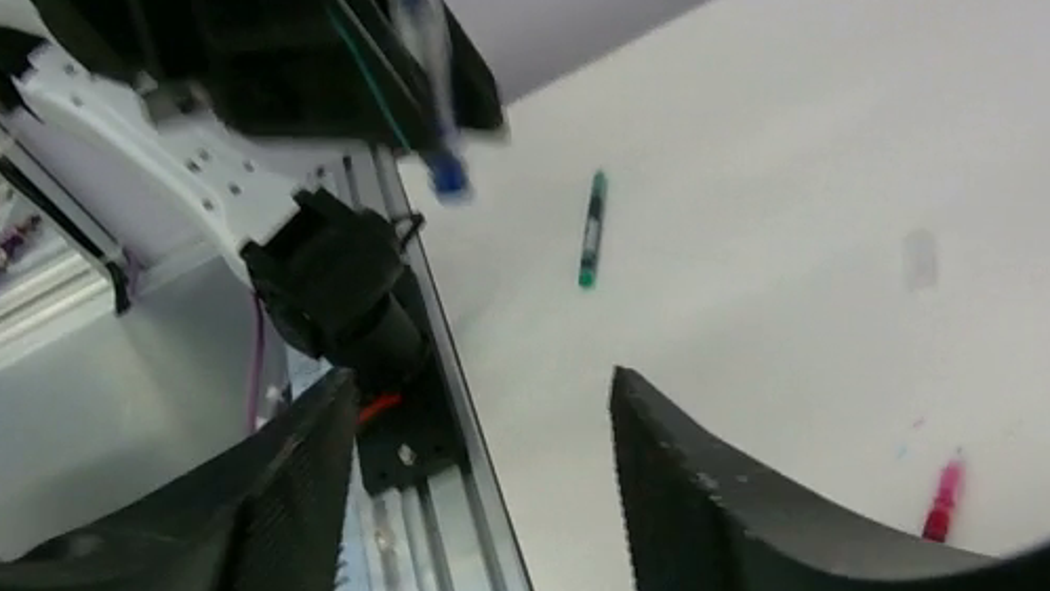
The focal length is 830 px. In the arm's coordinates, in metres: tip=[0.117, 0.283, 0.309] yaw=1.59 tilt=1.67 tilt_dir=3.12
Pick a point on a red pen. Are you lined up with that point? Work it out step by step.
Red pen: pixel (950, 482)
Spot straight below the gripper: below the image
Error right in the image: about 0.124 m
Error up in the image: about 0.120 m
Image right, in the arm's axes = (cos(yaw), sin(yaw)) = (cos(1.59), sin(1.59)) = (-0.019, 1.000)
Image up, in the arm's axes = (-sin(yaw), cos(yaw)) = (-1.000, -0.019)
Move = error right * image right + error up * image up = 0.124 * (-0.019, 1.000) + 0.120 * (-1.000, -0.019) = (-0.122, 0.122) m
Target = tip + move = (0.117, 0.283) + (-0.122, 0.122) = (-0.005, 0.405) m
Length of the move = sqrt((-0.122)^2 + 0.122^2) = 0.173 m
Lined up (within 0.02 m)? 0.173 >= 0.02, so no
